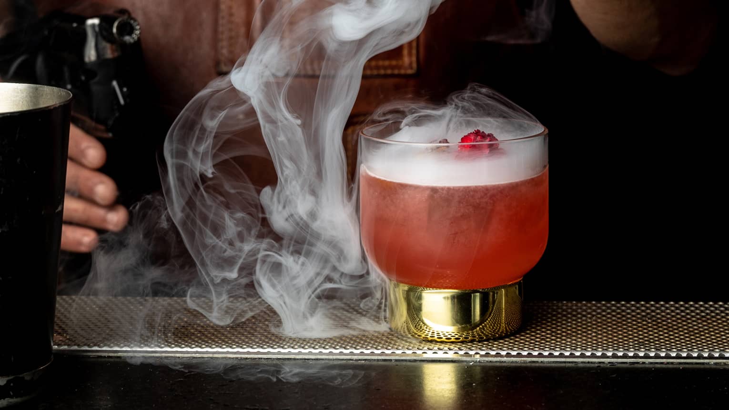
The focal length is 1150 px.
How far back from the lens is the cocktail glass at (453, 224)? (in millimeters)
~516 mm
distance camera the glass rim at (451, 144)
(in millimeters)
~507 mm
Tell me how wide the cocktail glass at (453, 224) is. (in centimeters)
~8 cm
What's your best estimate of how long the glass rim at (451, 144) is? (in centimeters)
~9 cm
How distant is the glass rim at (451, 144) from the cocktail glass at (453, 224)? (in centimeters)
~4 cm
